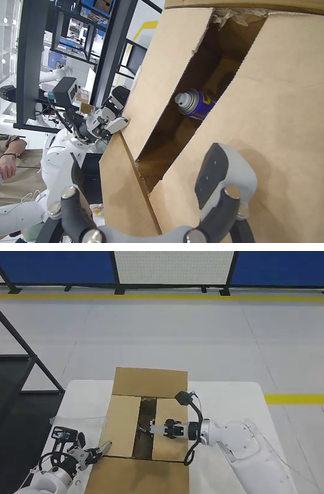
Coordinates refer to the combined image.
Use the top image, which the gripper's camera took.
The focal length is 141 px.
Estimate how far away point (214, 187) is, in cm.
8.1
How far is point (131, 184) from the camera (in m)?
0.223
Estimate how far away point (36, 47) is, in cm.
53.0
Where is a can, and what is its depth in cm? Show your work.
Position in the image: (194, 104)
Endpoints: (187, 116), (199, 91)
Span in the image = sqrt((199 - 187)^2 + (116 - 91)^2) = 28 px
Real span: about 4.4 cm
Distance = focal length * real span / span in the image = 141 * 4.4 / 28 = 22.2 cm
